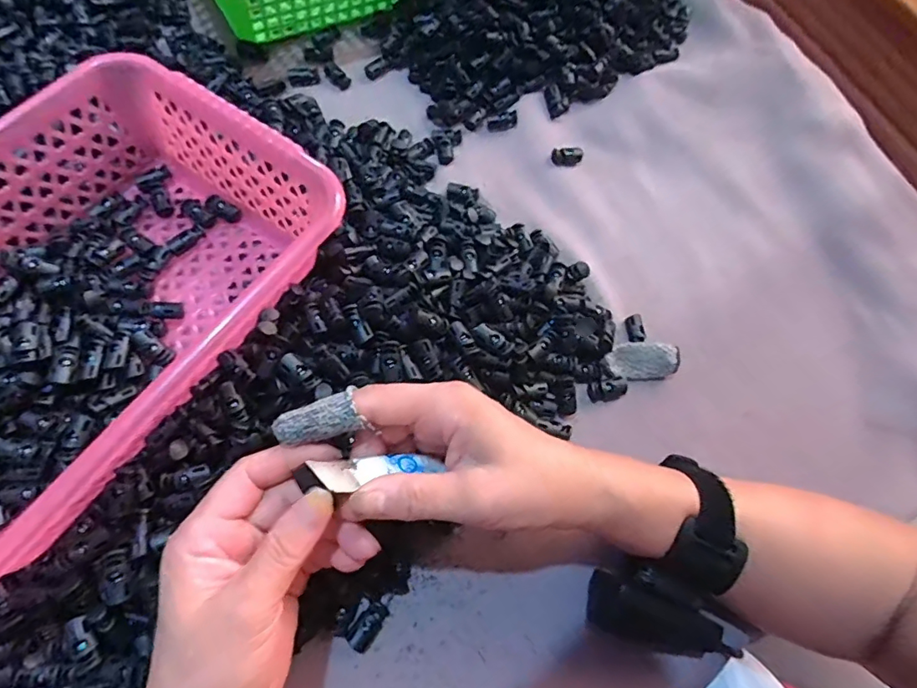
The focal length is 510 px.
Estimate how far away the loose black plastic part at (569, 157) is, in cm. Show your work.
Edge pixels: (550, 156), (583, 156)
True size ≈ 3.0 cm
Size in the image = 583 − 550 = 33 px
Depth = focal length × true size ÷ size in the image = 510 × 3.0 ÷ 33 = 46.4 cm
